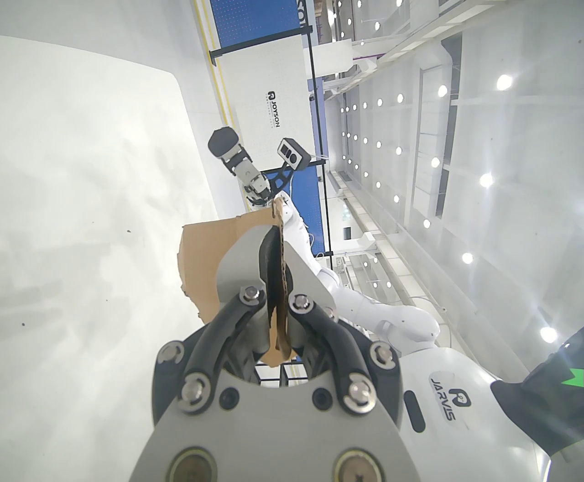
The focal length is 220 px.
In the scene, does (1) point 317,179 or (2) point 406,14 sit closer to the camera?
(1) point 317,179

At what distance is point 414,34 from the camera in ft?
11.571

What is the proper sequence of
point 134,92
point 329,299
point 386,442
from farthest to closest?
point 134,92 → point 329,299 → point 386,442

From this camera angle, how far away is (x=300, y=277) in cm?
10.3

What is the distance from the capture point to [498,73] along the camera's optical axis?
2.803 m

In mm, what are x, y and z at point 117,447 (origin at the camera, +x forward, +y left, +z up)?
(274, 225, -283)

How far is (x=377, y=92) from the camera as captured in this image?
5719 millimetres

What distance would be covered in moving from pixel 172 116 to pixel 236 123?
2.527 meters

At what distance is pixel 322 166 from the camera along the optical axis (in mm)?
2908

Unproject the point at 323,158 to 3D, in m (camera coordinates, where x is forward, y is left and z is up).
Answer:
(2.825, -0.576, 1.124)

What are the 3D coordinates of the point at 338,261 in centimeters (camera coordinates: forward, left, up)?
(640.1, -175.0, -47.8)

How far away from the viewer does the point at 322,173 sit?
296.7 centimetres

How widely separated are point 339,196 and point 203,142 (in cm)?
533.4

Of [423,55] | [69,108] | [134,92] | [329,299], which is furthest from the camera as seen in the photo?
[423,55]

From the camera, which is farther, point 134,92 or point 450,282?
point 450,282

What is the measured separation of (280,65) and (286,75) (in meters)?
0.115

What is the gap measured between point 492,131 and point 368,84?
391.7cm

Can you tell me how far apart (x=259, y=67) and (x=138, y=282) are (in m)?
2.903

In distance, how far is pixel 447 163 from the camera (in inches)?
165.08

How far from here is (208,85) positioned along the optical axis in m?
2.308

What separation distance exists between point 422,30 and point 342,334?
5.496 metres

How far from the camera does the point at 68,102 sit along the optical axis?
25.9 centimetres
